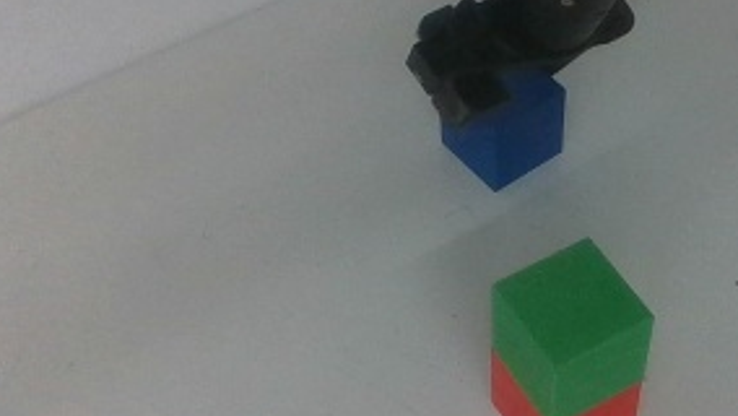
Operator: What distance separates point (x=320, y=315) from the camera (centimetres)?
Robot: 61.5 cm
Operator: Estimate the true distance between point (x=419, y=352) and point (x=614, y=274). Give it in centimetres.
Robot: 13.7 cm
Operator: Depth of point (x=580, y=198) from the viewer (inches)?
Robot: 25.1 in
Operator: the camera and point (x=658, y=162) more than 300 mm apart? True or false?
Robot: true
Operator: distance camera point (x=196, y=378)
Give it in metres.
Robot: 0.602 m
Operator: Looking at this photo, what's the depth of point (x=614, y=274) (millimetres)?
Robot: 488 mm
